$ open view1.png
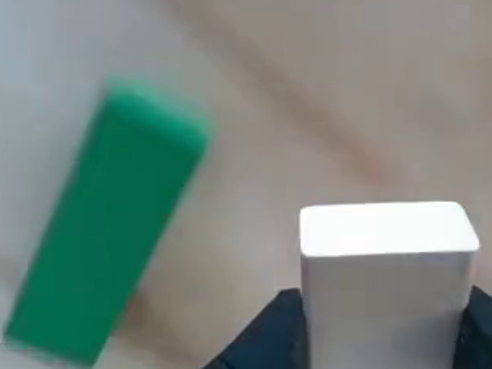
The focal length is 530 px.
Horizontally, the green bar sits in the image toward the left.
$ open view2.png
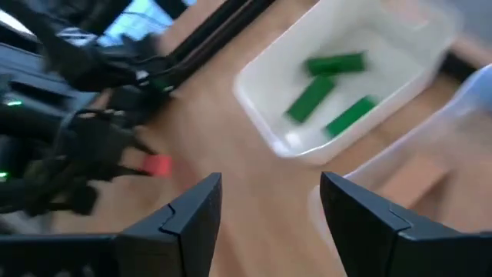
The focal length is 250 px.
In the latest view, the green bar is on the right.
